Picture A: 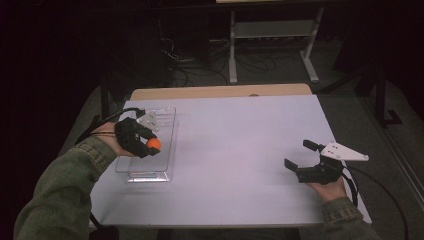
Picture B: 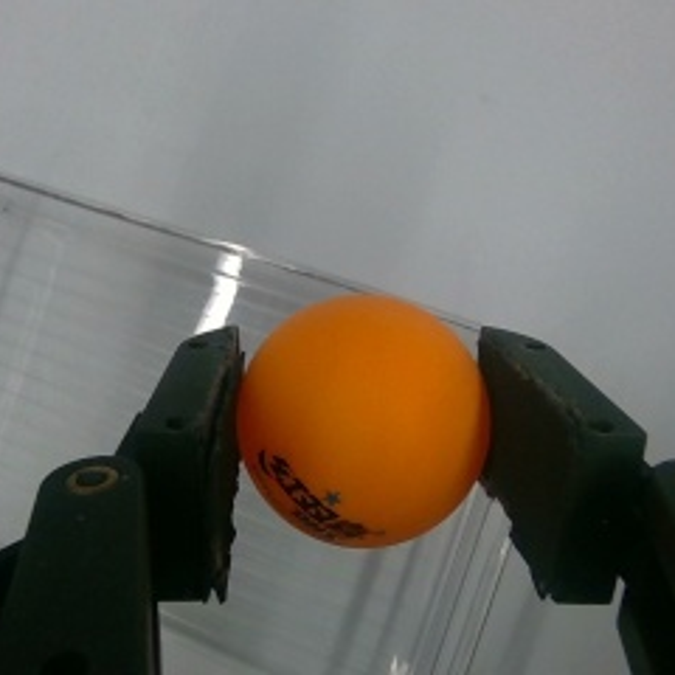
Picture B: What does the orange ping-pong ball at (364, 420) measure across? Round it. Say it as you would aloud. three centimetres
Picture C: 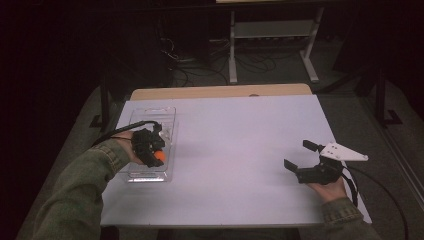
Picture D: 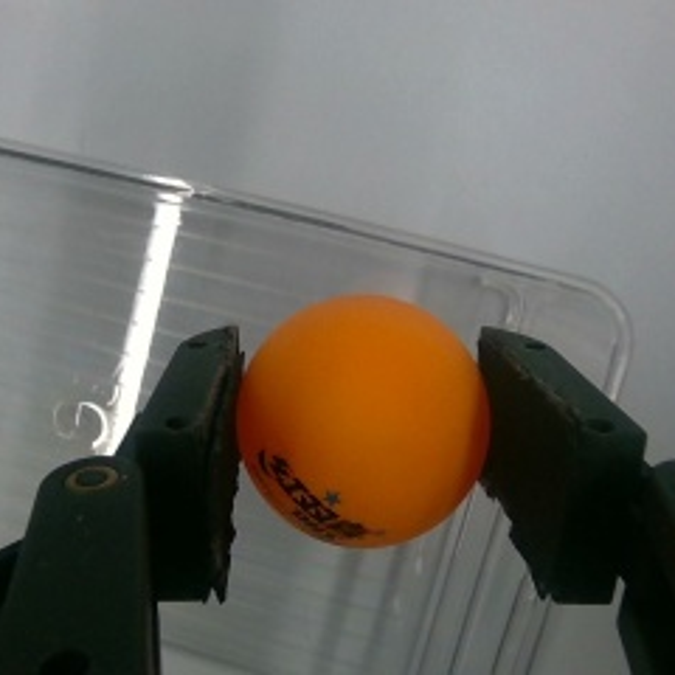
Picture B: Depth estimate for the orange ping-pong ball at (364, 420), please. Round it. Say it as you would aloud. seven centimetres
